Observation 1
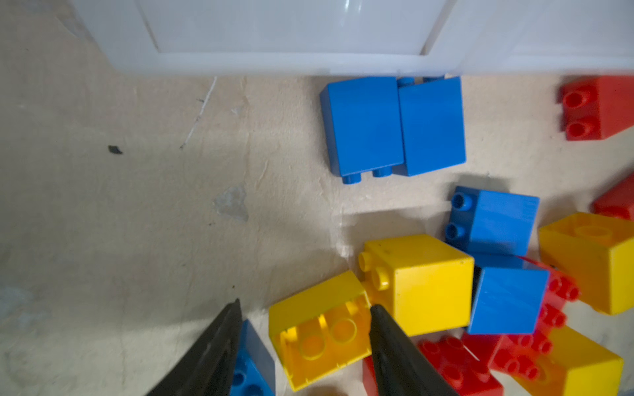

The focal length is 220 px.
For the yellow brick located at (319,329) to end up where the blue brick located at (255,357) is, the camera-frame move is 1.2 inches to the left, 0.6 inches down and 0.2 inches forward.
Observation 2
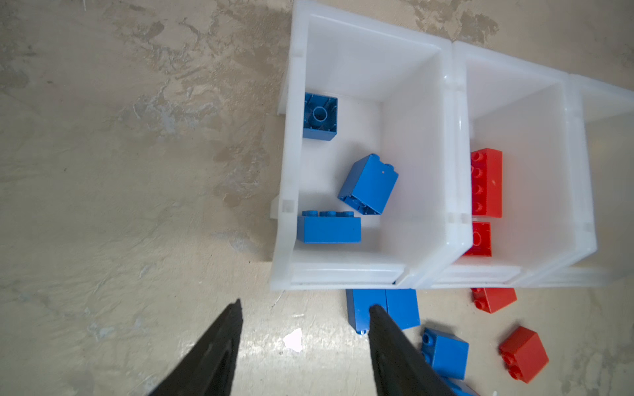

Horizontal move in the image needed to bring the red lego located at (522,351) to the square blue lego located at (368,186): left.
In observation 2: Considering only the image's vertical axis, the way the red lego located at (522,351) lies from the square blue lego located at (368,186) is down.
